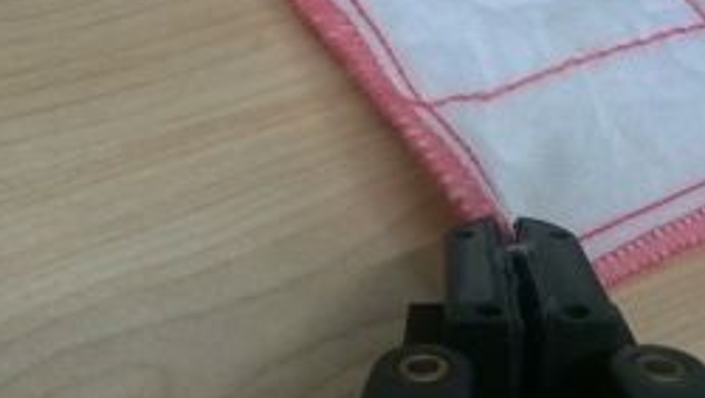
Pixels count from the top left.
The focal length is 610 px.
Question: How far into the scene is the cloth @ <697, 69>, counting from the camera? Report lengths in centimetres. No need to be exact. Number only.
Answer: 14

Question: i need the depth for the surface at <148, 38>
Report lengths in centimetres. No need to be exact. Number only.
Answer: 14

Question: Tell me the distance from the camera to the surface at <204, 74>. Report lengths in centimetres. No need to be exact. Number only.
Answer: 13

Question: What depth would a depth sensor at the camera report for the surface at <63, 29>? Report lengths in centimetres. No need to be exact. Number only.
Answer: 14

Question: Which has the lower depth value, the surface at <613, 292> or the surface at <475, 97>?
Answer: surface at <613, 292>

Question: How far off is the surface at <153, 145> from whoever took this picture? Report lengths in centimetres. No need to be exact. Number only.
Answer: 12

Question: How far does the camera sit from the surface at <368, 249>? Report lengths in centimetres. No need to be exact. Number only.
Answer: 11

